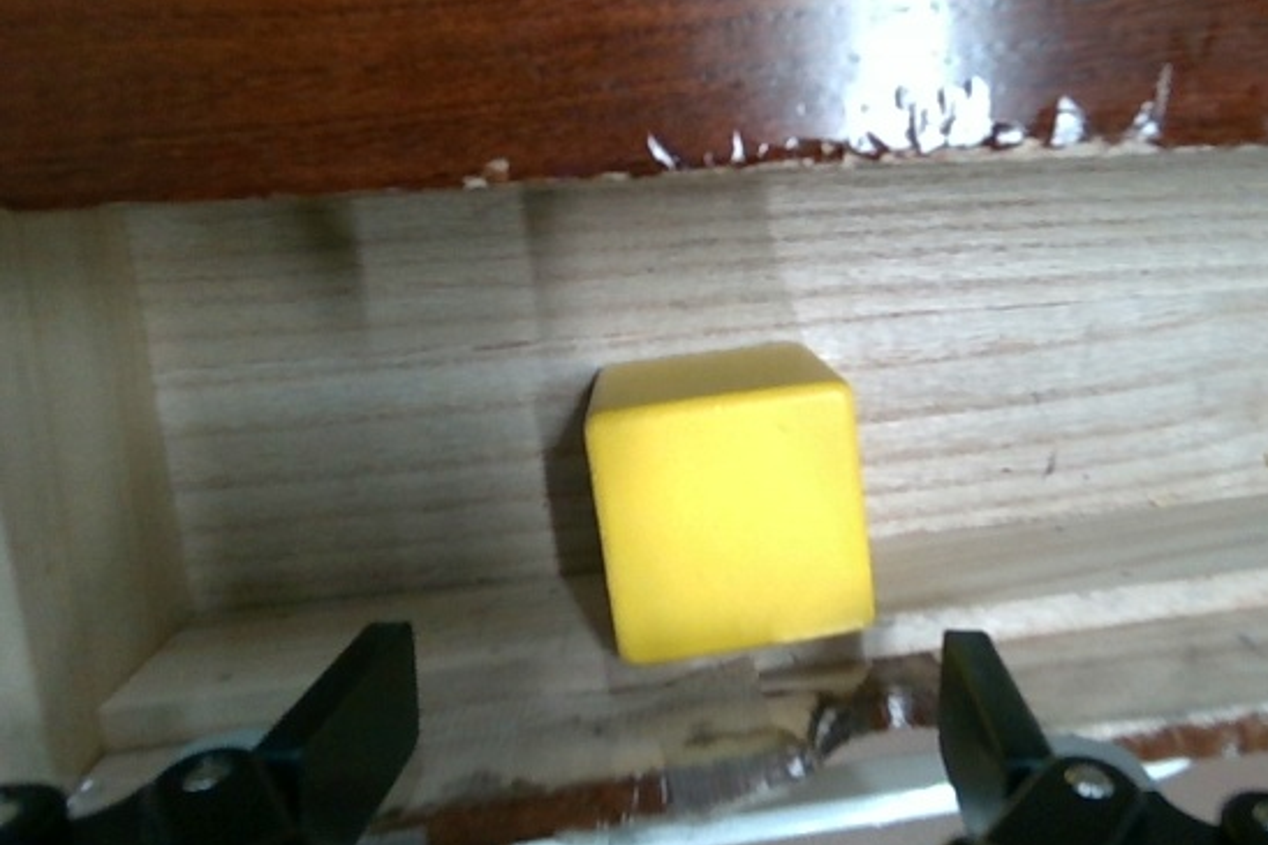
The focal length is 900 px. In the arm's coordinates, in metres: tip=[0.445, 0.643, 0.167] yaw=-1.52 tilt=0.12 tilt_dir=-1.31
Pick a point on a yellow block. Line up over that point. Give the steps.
Yellow block: at (725, 501)
Where the gripper would land: (686, 645)
Gap right in the image ≈ 0.008 m
Gap up in the image ≈ 0.028 m
Image right, in the arm's axes = (cos(yaw), sin(yaw)) = (cos(-1.52), sin(-1.52)) = (0.051, -0.999)
Image up, in the arm's axes = (-sin(yaw), cos(yaw)) = (0.999, 0.051)
Move = gap right · image right + gap up · image up = 0.008 · (0.051, -0.999) + 0.028 · (0.999, 0.051) = (0.028, -0.007) m
Target = tip + move = (0.445, 0.643) + (0.028, -0.007) = (0.473, 0.636) m
Length of the move = √(0.028² + (-0.007)²) = 0.029 m
Lined up already (within 0.02 m)? 0.029 ≥ 0.02, so no
